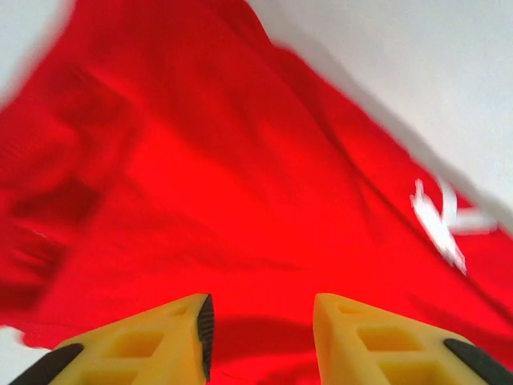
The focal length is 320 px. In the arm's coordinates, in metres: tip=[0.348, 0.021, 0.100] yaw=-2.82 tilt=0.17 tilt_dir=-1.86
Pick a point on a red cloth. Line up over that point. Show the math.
Red cloth: pixel (240, 184)
Spot straight below the gripper: (247, 213)
Gap right in the picture ≈ -0.003 m
Gap up in the picture ≈ 0.016 m
Picture right, in the arm's axes = (cos(yaw), sin(yaw)) = (cos(-2.82), sin(-2.82)) = (-0.949, -0.316)
Picture up, in the arm's axes = (-sin(yaw), cos(yaw)) = (0.316, -0.949)
Move = gap right × picture right + gap up × picture up = -0.003 × (-0.949, -0.316) + 0.016 × (0.316, -0.949) = (0.008, -0.014) m
Target = tip + move = (0.348, 0.021) + (0.008, -0.014) = (0.356, 0.007) m
Length of the move = √(0.008² + (-0.014)²) = 0.016 m
Already lined up (within 0.02 m)? 0.016 < 0.02, so yes
